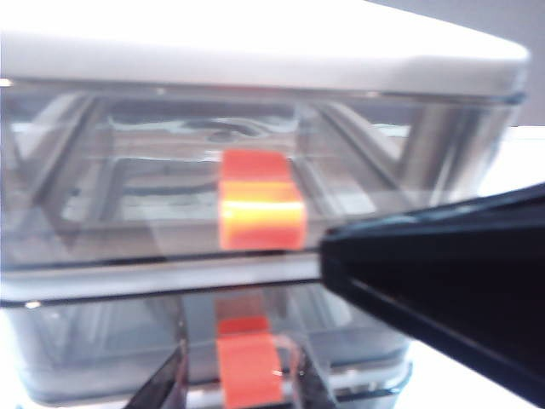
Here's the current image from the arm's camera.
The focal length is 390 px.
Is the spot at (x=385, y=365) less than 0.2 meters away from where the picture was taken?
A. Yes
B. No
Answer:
A
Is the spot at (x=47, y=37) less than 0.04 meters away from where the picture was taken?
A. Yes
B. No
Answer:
B
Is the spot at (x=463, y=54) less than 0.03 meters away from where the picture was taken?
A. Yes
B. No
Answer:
B
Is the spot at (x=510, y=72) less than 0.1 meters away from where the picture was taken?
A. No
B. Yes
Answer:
B
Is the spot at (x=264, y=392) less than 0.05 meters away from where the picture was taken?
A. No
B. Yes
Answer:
A
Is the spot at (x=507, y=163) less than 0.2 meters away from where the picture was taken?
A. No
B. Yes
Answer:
A
